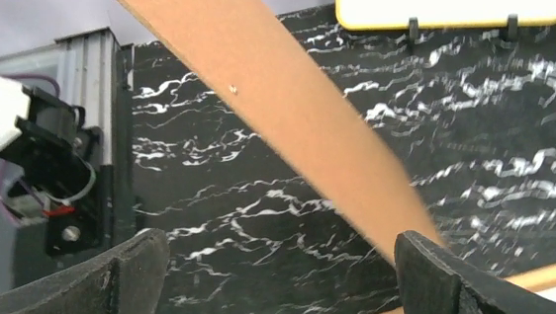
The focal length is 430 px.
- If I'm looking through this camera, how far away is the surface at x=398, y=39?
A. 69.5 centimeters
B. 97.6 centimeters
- A
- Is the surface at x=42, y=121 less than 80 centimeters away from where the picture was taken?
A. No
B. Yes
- B
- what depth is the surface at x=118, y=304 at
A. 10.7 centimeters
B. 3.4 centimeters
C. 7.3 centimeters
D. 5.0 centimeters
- A
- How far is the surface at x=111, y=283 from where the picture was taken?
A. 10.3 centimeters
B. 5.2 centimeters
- A
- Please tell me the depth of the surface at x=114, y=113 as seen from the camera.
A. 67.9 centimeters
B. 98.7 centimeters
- A
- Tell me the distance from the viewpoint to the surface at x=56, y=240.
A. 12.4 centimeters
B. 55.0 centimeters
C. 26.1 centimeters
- B
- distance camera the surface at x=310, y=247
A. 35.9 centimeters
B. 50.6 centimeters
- B
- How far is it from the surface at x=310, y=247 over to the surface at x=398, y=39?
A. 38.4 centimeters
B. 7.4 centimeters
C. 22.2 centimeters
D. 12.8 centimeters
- A
